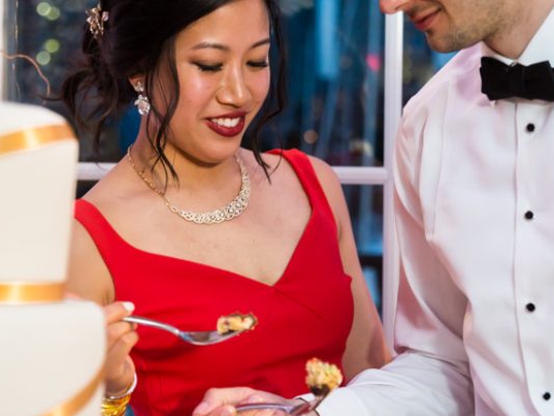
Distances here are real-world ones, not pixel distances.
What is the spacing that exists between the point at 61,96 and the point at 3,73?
0.45m

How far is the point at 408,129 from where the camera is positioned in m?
1.91

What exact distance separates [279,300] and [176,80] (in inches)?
18.8

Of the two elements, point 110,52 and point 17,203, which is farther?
point 110,52

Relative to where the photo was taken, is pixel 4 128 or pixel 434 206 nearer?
pixel 4 128

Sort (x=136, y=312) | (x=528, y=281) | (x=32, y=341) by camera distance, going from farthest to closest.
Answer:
(x=136, y=312) → (x=528, y=281) → (x=32, y=341)

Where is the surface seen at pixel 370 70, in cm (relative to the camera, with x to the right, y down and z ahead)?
(24, -35, 273)

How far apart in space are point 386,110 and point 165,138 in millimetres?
759

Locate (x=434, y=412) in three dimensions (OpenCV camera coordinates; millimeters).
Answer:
(270, 348, 1820)

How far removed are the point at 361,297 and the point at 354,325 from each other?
0.20 feet

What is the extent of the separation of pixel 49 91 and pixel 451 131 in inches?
44.8

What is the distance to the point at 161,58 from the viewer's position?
209cm

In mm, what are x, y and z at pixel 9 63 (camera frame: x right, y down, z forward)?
(-694, -375, 2759)

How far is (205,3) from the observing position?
2.05m

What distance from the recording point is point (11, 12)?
8.90 ft

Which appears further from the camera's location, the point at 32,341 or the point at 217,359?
the point at 217,359

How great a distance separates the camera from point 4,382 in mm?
933

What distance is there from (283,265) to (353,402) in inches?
19.1

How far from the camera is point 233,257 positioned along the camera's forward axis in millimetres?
2140

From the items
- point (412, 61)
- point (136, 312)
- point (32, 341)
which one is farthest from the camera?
point (412, 61)

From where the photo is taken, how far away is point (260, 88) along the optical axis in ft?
6.86

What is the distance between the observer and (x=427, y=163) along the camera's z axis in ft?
5.98

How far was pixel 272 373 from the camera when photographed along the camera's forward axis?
2.07 metres
